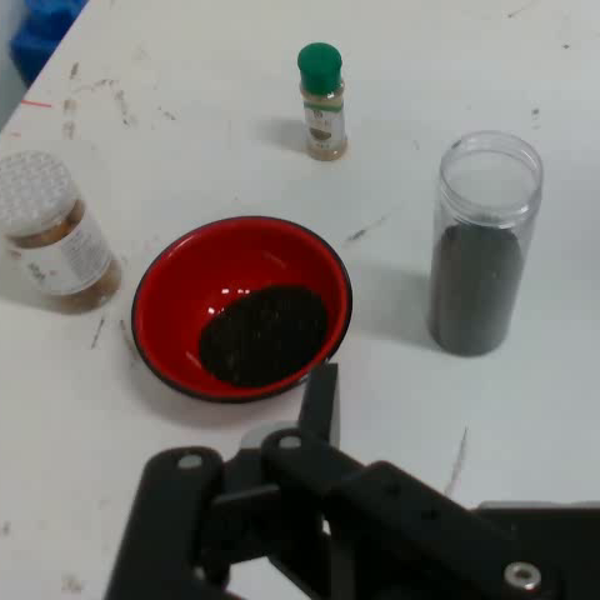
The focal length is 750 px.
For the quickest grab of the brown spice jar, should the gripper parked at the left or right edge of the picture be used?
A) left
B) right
A

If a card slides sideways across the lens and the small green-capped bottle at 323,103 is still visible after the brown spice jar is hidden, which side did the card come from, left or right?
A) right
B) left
B

